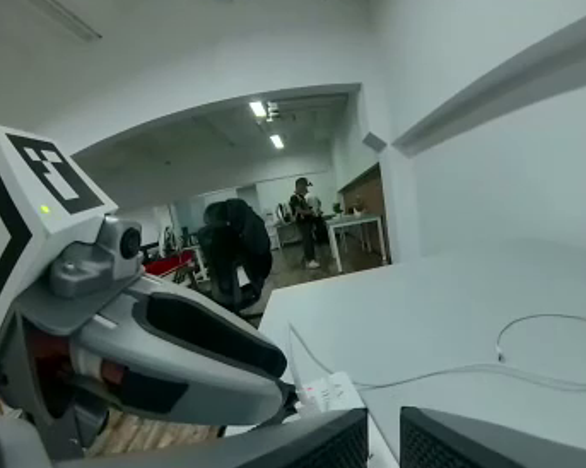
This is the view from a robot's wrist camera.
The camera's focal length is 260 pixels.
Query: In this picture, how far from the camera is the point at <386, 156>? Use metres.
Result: It's about 2.435 metres away.
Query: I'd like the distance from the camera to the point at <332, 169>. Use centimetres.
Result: It's about 570.0 centimetres away.
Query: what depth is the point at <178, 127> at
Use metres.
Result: About 5.336 metres from the camera.
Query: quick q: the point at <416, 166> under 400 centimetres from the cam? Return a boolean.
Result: True
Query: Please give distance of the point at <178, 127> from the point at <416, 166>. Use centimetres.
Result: 488.7 centimetres or so.
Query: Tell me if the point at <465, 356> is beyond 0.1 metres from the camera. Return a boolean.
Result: True
